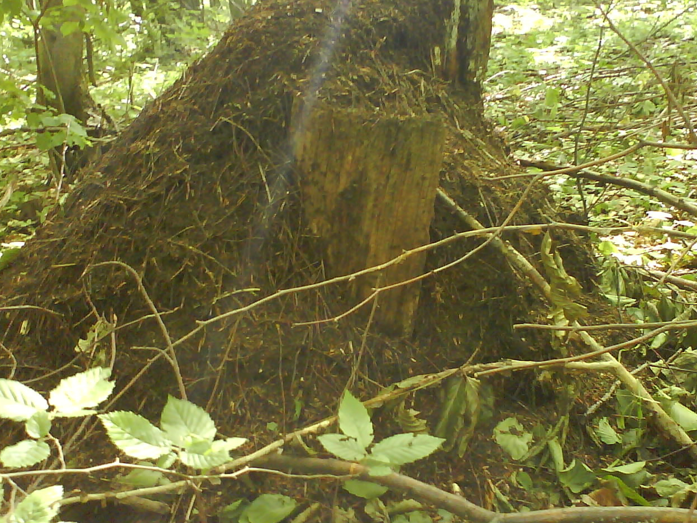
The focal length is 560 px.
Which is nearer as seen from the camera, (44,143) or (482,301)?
(482,301)

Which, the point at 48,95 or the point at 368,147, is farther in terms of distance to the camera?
the point at 48,95

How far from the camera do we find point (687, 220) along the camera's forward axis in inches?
157

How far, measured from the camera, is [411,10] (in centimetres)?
292

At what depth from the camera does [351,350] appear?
217 cm

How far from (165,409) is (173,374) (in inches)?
37.6

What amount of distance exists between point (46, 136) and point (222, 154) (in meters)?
2.47

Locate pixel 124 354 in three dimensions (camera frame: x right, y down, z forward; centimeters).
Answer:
(-81, 34, 212)

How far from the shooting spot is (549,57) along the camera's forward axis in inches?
319

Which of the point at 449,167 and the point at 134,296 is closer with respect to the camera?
the point at 134,296

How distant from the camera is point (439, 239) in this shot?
244cm

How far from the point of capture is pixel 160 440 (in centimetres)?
111

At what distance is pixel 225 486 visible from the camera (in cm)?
187

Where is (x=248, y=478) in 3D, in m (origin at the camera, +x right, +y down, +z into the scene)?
(-0.32, 0.70, 1.87)

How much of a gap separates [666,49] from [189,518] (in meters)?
8.31

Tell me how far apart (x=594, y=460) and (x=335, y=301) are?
3.80 feet

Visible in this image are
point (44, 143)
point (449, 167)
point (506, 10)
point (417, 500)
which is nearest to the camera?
point (417, 500)

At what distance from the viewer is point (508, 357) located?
2.32m

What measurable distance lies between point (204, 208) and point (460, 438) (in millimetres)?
1340

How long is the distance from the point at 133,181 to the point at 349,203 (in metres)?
0.99

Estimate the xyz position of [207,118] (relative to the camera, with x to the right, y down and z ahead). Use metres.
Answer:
(-0.60, -0.62, 2.47)

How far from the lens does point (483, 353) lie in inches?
91.1

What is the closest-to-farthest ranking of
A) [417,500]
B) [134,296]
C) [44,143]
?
[417,500], [134,296], [44,143]
